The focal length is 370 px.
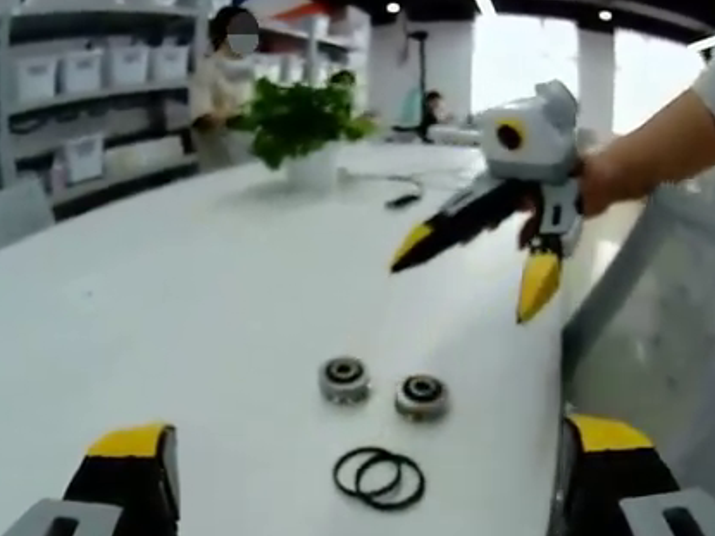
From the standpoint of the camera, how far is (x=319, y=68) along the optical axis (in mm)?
3748

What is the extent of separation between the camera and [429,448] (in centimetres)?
23.3

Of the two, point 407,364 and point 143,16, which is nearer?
point 407,364

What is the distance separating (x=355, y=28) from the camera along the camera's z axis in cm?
401.7

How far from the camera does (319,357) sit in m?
0.331

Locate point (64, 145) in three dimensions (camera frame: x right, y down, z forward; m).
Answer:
(-1.808, -0.733, 1.625)

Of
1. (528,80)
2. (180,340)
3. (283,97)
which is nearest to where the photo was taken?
(180,340)

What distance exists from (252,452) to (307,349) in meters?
0.128

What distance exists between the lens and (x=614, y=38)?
3.362m

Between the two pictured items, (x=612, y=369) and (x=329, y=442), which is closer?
(x=329, y=442)

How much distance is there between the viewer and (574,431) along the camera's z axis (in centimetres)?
9.1

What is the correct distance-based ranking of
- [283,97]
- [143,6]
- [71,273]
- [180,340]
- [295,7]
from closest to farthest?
[180,340]
[71,273]
[283,97]
[143,6]
[295,7]

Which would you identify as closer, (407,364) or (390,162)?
(407,364)

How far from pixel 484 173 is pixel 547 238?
4.32 inches

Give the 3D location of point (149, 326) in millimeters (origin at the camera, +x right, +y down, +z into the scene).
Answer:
(-241, 69, 372)

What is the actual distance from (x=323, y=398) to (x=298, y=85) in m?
0.792

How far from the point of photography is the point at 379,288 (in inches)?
17.68

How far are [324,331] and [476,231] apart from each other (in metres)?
0.178

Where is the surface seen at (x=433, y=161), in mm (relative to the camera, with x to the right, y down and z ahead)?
(295, -416, 1367)

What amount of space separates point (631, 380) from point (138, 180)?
2916 mm

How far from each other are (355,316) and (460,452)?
7.82 inches

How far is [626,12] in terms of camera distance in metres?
3.075

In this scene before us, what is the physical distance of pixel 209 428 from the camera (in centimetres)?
24.8
